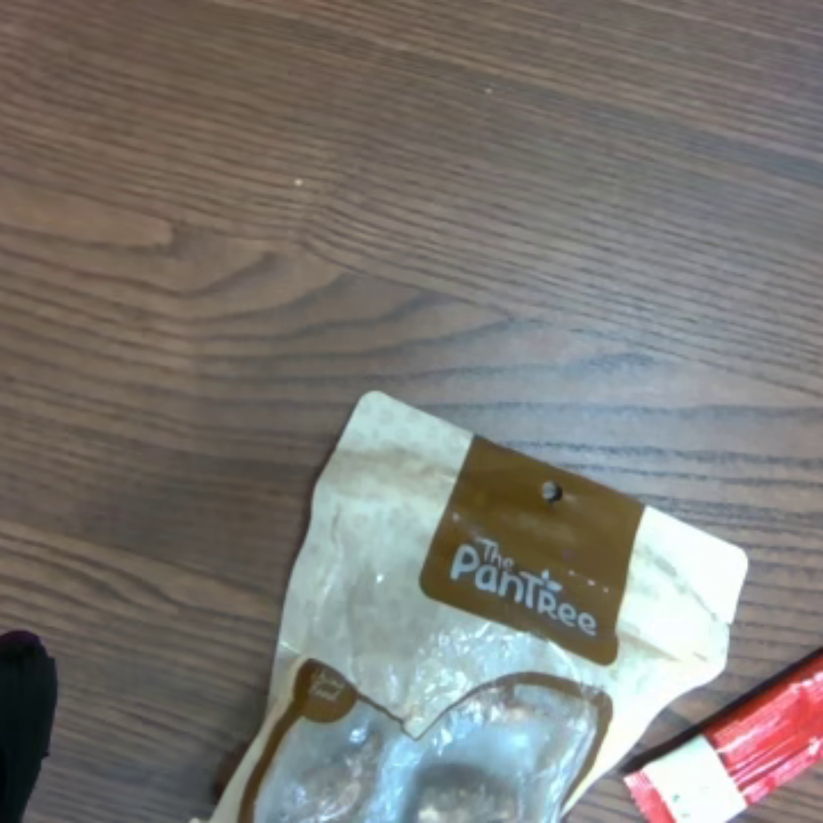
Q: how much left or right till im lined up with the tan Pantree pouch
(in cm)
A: Right: 2.4 cm.
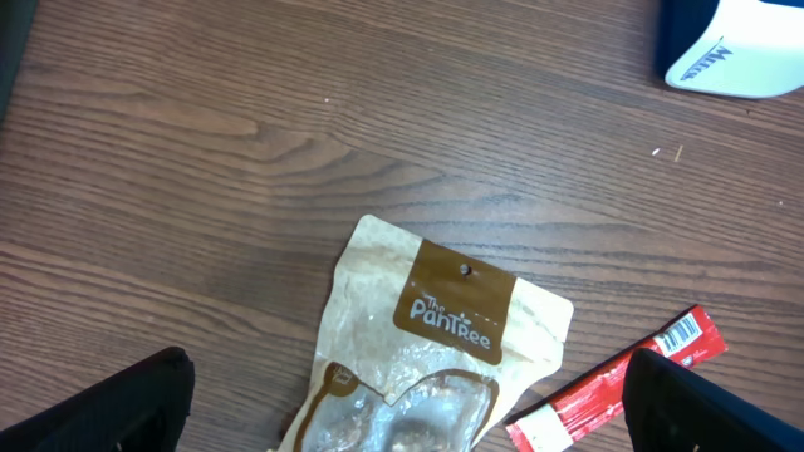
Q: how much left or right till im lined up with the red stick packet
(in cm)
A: Right: 11.8 cm.
